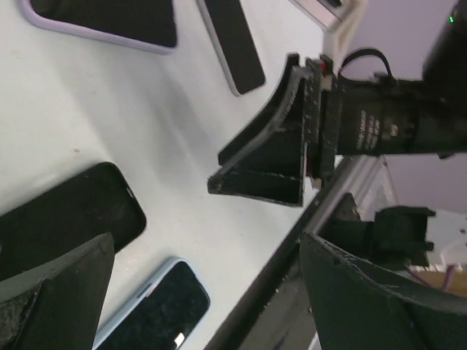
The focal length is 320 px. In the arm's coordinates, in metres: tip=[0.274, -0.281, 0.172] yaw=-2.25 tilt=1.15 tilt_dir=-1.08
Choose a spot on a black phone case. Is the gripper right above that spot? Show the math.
Black phone case: at (94, 204)
Where the gripper would land: (81, 237)
Gap right in the image ≈ 0.007 m
Gap up in the image ≈ 0.028 m
Image right, in the arm's axes = (cos(yaw), sin(yaw)) = (cos(-2.25), sin(-2.25)) = (-0.628, -0.778)
Image up, in the arm's axes = (-sin(yaw), cos(yaw)) = (0.778, -0.628)
Move = gap right × image right + gap up × image up = 0.007 × (-0.628, -0.778) + 0.028 × (0.778, -0.628) = (0.017, -0.023) m
New position = tip + move = (0.274, -0.281) + (0.017, -0.023) = (0.291, -0.304) m
Distance to move = √(0.017² + (-0.023)²) = 0.029 m
Lined up (within 0.02 m)? 0.029 ≥ 0.02, so no
